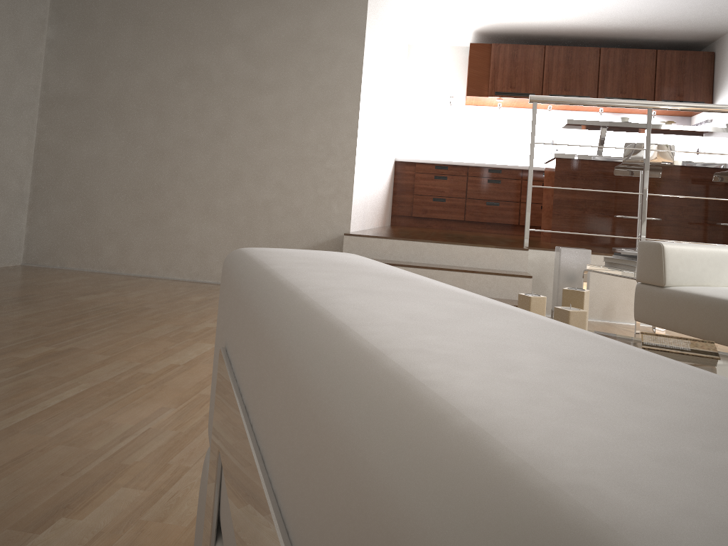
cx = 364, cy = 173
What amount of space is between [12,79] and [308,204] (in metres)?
2.33

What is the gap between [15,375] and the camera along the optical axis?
2022 mm

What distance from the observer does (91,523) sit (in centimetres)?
117

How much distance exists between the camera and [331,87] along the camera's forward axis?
4495mm

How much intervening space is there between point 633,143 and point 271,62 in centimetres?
284

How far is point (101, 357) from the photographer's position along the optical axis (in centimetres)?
231

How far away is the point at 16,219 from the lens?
4.64 metres

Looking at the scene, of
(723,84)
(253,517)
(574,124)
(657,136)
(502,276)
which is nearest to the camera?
(253,517)

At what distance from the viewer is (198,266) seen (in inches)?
179

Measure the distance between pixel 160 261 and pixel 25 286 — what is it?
3.26 feet

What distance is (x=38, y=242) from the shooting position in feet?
15.5

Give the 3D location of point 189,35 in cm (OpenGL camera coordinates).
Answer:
(-131, 103, -467)

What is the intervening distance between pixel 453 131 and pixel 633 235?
9.96 feet

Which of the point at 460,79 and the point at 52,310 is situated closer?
the point at 52,310

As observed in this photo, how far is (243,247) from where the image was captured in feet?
14.8

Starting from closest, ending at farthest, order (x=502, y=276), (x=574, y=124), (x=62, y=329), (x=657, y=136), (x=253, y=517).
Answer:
(x=253, y=517) → (x=62, y=329) → (x=502, y=276) → (x=574, y=124) → (x=657, y=136)

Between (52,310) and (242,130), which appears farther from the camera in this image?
(242,130)

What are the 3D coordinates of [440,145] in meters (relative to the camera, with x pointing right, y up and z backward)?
(0.98, 0.36, -7.95)

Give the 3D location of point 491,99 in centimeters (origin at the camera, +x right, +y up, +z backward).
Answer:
(152, 88, -741)

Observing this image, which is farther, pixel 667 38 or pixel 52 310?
pixel 667 38

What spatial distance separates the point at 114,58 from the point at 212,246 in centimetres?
163

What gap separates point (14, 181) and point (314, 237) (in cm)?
227

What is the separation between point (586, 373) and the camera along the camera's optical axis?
206 millimetres
